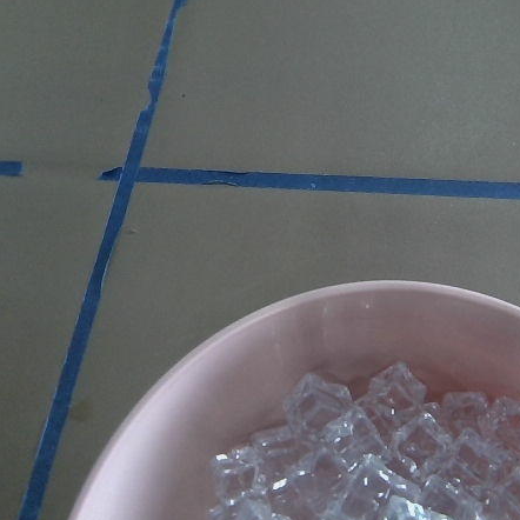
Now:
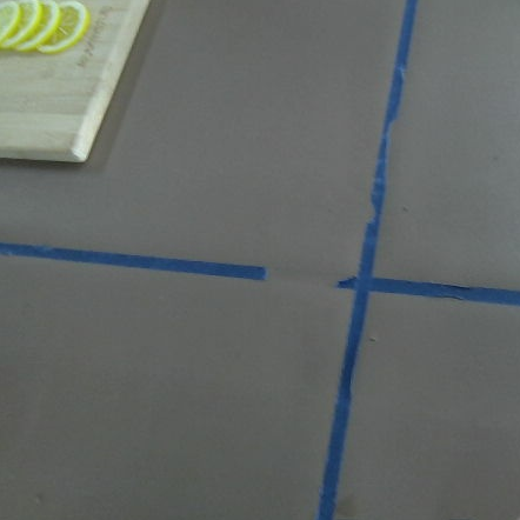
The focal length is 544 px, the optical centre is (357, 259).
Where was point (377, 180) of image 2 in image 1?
[156, 67]
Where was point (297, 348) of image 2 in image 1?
[46, 245]
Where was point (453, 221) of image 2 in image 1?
[233, 106]
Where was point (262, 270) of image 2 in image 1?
[18, 164]
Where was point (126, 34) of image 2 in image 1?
out of view
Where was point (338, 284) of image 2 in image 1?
[101, 175]
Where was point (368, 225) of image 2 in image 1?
[142, 113]
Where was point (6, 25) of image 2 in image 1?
out of view
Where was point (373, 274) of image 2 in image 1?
[141, 164]
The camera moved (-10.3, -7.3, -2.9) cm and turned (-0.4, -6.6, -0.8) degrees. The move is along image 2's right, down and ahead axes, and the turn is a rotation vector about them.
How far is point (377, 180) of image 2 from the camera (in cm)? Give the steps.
In image 1: (156, 67)
Lens distortion: small
With the camera's turn undone = (156, 67) rotated by (0.4, 6.6, 0.8) degrees = (227, 67)
Shift in x = 227 − 377 = -150 px
Pixels from centre = 227 − 357 = -130 px
Depth = (focal length × move right − pixels from centre × move ahead) / shift = (544 × (-10.3) − (-130) × (-2.9)) / (-150) = (-5603.2 − 377) / (-150) = -5980.2 / (-150) = 39.9 cm
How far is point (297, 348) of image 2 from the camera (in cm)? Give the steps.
In image 1: (46, 245)
Lens distortion: small
With the camera's turn undone = (46, 245) rotated by (0.4, 6.6, 0.8) degrees = (125, 238)
Shift in x = 125 − 297 = -172 px
Pixels from centre = 125 − 357 = -232 px
Depth = (focal length × move right − pixels from centre × move ahead) / shift = (544 × (-10.3) − (-232) × (-2.9)) / (-172) = (-5603.2 − 672.8) / (-172) = -6276 / (-172) = 36.5 cm
